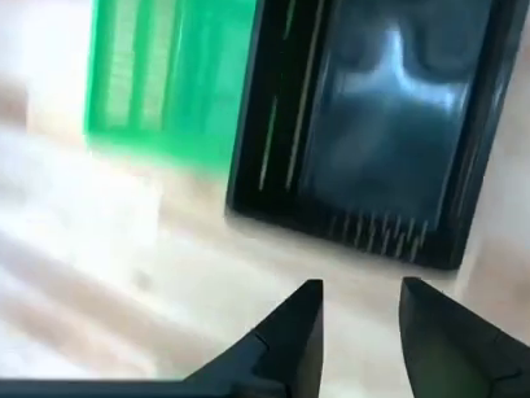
(1) Robot, is the black basket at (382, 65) under 30 cm from your finger tips? Reply YES or NO.
Solution: YES.
